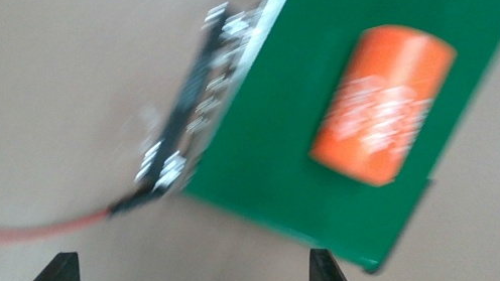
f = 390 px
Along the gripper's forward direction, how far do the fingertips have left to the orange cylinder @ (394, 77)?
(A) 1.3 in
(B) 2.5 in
(B)

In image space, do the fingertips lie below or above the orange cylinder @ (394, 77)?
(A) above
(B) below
(B)

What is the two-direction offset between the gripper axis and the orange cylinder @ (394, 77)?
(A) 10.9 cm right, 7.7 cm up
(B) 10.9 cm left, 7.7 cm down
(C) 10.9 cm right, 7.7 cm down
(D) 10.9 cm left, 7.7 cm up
(A)

